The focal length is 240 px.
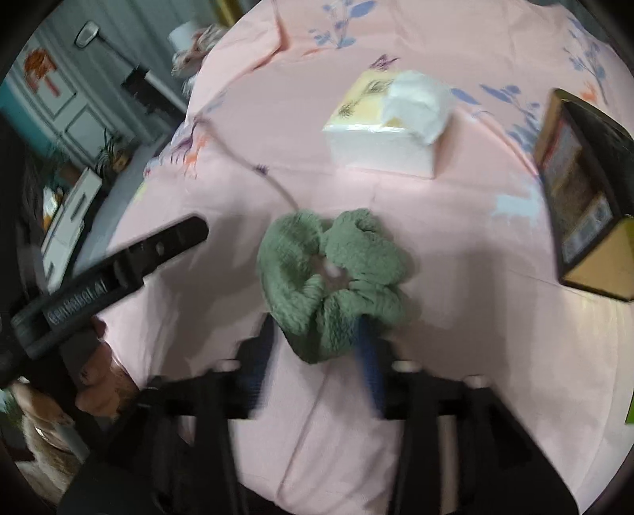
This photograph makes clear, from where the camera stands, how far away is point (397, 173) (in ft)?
0.591

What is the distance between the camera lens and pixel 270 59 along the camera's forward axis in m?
0.425

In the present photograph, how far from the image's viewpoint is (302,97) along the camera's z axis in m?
0.288

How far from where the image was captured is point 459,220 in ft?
0.508

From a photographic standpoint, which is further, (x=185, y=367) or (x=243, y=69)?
(x=243, y=69)

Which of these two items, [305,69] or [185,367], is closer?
[185,367]

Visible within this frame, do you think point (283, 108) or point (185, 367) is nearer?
point (185, 367)

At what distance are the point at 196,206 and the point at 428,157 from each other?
0.227 metres

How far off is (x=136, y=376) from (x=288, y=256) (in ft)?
0.641

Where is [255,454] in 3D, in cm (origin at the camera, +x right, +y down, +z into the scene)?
(-4.1, 12.6, 11.7)

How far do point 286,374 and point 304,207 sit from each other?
128 mm

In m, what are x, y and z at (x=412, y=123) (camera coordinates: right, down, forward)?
(0.063, -0.091, 0.137)

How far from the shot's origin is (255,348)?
0.296 ft

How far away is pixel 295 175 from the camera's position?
21.8 centimetres

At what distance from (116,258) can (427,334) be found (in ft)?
0.536

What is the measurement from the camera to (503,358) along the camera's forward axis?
107 mm

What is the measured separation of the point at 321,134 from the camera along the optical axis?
0.777 ft

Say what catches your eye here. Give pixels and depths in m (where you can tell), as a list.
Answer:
- crumpled green cloth [333,277]: 0.155 m
- dark box [586,190]
- yellow tissue pack [388,123]: 0.146 m
- pink printed sheet [455,356]: 0.118 m
